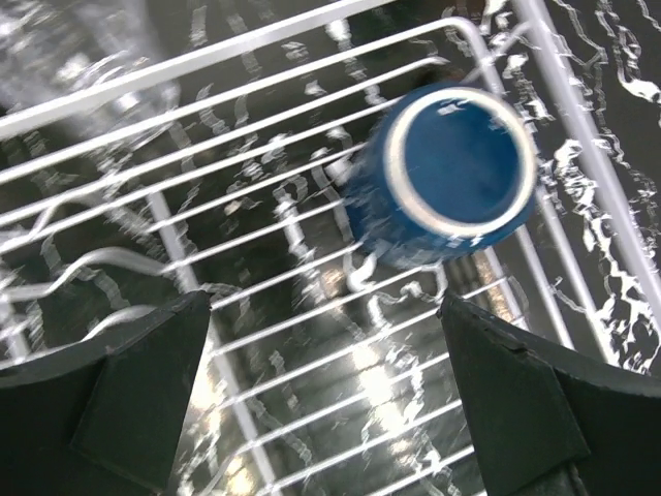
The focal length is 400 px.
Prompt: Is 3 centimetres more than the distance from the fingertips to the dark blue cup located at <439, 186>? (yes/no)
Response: No

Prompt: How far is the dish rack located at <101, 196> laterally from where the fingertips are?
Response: Left: 0.155 metres

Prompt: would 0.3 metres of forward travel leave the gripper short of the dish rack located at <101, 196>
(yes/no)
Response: No

